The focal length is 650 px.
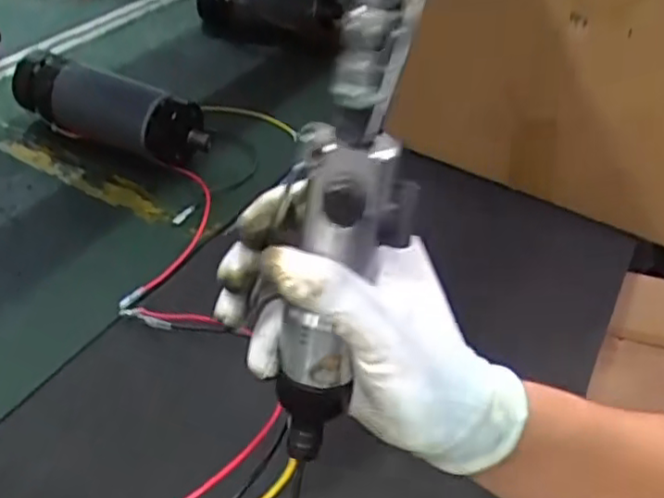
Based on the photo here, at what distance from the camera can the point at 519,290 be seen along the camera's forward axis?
0.702 metres

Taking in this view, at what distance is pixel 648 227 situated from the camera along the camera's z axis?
2.292 ft

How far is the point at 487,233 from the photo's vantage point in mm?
655

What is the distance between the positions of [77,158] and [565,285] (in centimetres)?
55.8

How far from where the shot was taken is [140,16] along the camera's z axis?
1116mm

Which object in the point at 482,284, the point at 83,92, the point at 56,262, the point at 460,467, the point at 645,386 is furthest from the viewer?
the point at 645,386

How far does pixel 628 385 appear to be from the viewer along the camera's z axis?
115.7 cm

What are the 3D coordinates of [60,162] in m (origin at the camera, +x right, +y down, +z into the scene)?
(-0.304, -0.097, 0.727)

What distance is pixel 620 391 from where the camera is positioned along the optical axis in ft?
3.790

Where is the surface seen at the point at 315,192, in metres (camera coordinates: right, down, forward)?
(-0.007, -0.023, 0.267)

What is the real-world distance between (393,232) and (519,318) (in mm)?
482

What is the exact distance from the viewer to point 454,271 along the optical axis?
67.2 cm

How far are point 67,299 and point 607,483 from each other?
0.448m

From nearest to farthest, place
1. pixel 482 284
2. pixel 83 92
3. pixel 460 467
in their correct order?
pixel 460 467
pixel 482 284
pixel 83 92

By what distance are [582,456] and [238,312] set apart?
0.612 ft

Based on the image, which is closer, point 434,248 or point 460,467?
point 460,467

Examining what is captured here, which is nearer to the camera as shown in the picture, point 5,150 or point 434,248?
point 434,248

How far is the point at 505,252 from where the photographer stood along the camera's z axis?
0.675 metres

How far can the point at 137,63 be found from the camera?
101.5cm

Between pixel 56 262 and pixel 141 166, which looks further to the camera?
pixel 141 166

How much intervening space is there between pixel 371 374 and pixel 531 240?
1.489ft

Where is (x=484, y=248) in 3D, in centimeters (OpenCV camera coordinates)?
(15.4, 0.0, 66.1)

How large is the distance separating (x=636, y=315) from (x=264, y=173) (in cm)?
82.4
